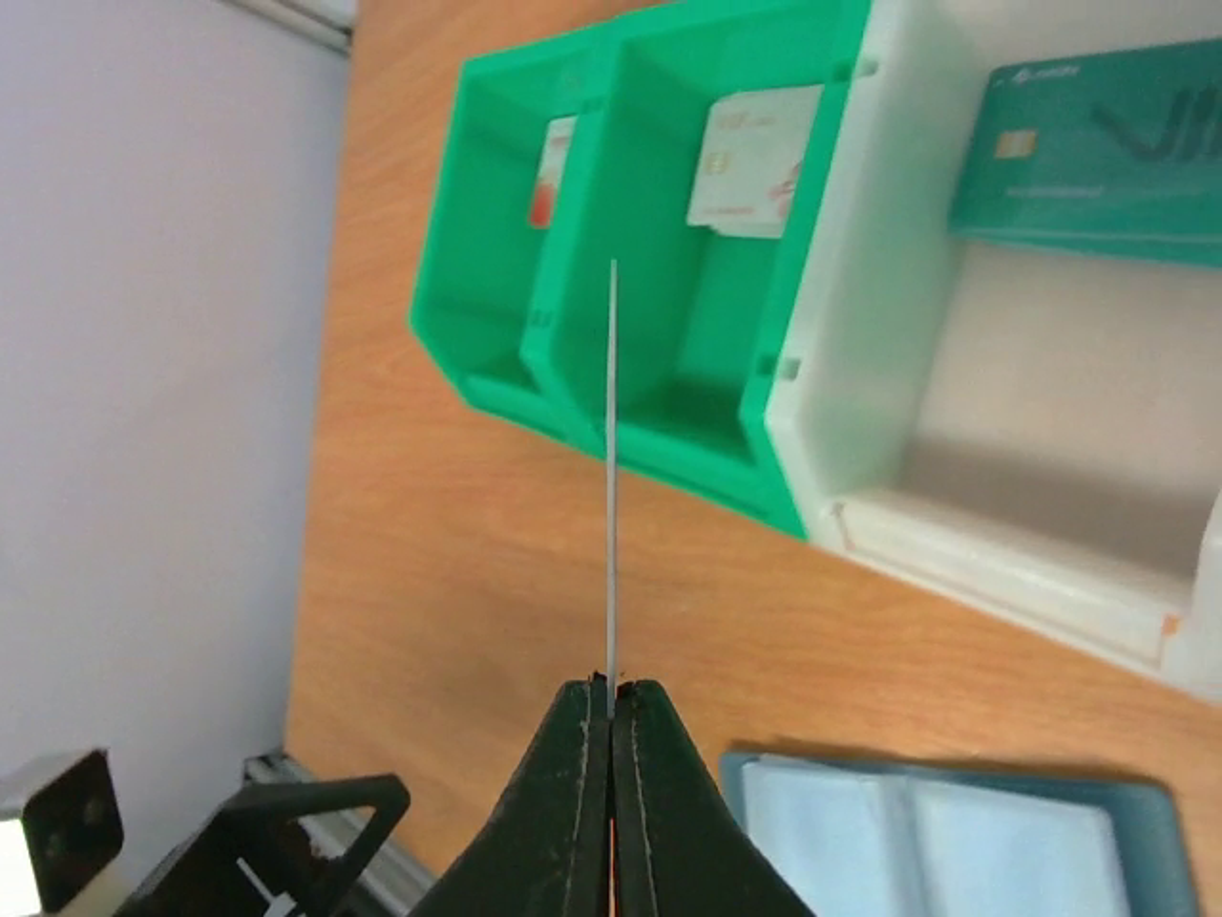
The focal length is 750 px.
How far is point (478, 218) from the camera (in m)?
0.40
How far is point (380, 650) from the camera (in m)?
0.56
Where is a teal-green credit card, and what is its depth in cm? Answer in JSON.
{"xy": [1096, 148], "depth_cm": 22.0}
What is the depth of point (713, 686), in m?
0.33
